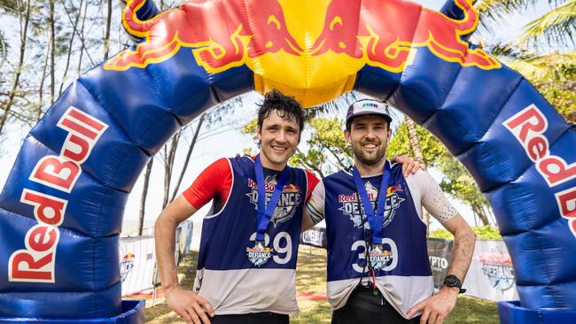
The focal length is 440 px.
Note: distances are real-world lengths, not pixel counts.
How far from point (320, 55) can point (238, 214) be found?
4.93 feet

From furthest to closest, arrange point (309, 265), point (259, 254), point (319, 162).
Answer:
point (319, 162), point (309, 265), point (259, 254)

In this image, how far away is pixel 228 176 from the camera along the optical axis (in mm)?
2709

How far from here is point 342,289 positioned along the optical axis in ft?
8.54

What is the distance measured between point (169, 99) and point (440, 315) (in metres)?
2.38

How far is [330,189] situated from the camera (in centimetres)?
282

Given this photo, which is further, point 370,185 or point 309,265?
point 309,265

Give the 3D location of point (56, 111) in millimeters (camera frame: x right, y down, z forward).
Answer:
(-1717, -378, 3279)

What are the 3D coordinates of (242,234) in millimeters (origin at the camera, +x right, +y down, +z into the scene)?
(-274, 434, 2658)

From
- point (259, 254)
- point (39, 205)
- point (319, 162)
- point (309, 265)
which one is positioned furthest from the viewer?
point (319, 162)

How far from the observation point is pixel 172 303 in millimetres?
2498

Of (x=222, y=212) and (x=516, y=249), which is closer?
(x=222, y=212)

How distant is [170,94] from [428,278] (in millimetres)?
2237

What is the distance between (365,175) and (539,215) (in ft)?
4.94

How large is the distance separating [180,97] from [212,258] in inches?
53.5

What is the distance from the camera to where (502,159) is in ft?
11.1

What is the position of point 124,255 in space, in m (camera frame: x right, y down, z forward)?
(-2.94, 1.68, 7.95)

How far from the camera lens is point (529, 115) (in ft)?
11.3

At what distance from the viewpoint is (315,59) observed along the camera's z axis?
3465mm

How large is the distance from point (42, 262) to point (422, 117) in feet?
10.0

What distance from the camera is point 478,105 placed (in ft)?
11.2

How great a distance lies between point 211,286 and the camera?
259cm

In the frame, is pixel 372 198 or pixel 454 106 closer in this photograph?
pixel 372 198
